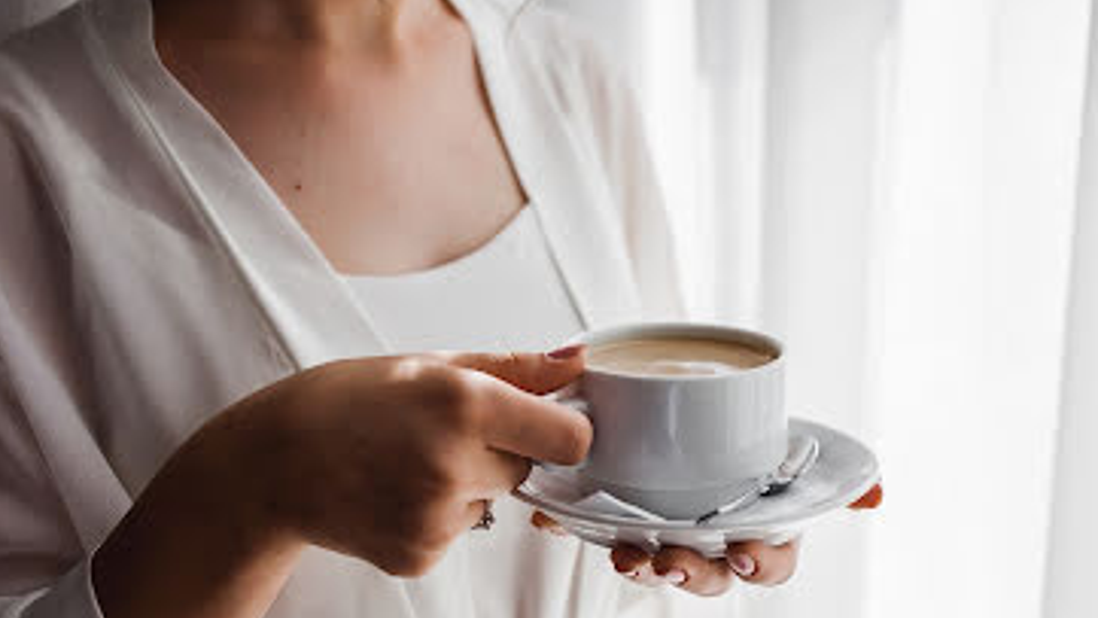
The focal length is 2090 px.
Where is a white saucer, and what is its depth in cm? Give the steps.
Pixel: (722, 531)
Edge pixels: (518, 497), (877, 479)
Size in the image = √((877 − 518)² + (497 − 479)²) = 359 px
Actual size ≈ 14.8 cm
Distance = focal length × actual size / size in the image = 2090 × 14.8 / 359 = 86.2 cm
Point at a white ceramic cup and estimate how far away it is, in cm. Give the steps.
Pixel: (682, 424)
Edge pixels: (594, 439), (783, 406)
Size in the image = √((783 − 594)² + (439 − 406)²) = 192 px
Actual size ≈ 7.7 cm
Distance = focal length × actual size / size in the image = 2090 × 7.7 / 192 = 83.8 cm
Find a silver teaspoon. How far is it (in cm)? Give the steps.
Pixel: (774, 479)
Edge pixels: (698, 522), (819, 442)
Size in the image = √((819 − 698)² + (522 − 442)²) = 145 px
Actual size ≈ 6.3 cm
Distance = focal length × actual size / size in the image = 2090 × 6.3 / 145 = 90.8 cm
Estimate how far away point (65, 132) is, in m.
0.897
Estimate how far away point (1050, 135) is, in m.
1.245
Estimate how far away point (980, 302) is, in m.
1.299
